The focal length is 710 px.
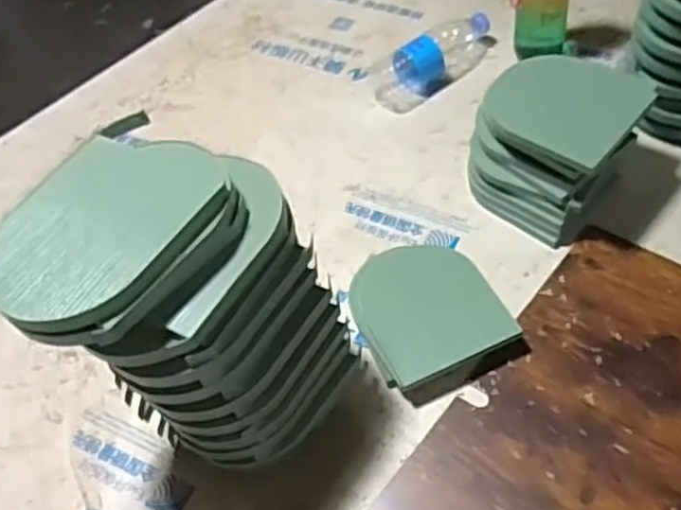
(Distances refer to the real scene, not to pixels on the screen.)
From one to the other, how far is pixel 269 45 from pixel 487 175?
0.472 m

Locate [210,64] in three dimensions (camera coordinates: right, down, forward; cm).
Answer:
(-19.7, -29.0, 118.9)

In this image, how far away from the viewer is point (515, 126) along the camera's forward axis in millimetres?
846

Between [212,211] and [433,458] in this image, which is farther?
[433,458]

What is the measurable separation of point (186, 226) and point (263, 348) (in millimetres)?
128

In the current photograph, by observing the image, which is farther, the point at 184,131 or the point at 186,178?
the point at 184,131

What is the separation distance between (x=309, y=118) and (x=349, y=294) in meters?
0.338

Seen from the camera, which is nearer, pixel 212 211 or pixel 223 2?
pixel 212 211

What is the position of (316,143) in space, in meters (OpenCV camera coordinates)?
(-0.030, -0.156, 1.063)

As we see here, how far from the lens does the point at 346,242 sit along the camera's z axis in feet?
3.062

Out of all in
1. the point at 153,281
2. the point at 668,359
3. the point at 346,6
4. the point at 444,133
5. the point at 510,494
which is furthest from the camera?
the point at 346,6

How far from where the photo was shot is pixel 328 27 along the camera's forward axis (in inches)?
47.91

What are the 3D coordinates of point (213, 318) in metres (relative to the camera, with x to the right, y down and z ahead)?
(-0.100, 0.052, 0.579)

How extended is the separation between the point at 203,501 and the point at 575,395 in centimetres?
41.4

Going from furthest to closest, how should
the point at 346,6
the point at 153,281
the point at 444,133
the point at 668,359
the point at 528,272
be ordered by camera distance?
the point at 346,6
the point at 444,133
the point at 528,272
the point at 668,359
the point at 153,281

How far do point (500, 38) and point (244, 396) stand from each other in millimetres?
779

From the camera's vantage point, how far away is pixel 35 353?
0.886 m

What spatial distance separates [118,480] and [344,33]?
77.6cm

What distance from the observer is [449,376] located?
30.55 inches

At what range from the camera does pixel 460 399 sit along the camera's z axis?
765 millimetres

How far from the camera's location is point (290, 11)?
1.248m

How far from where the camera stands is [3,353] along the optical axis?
0.891 m

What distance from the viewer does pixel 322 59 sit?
117.1 centimetres
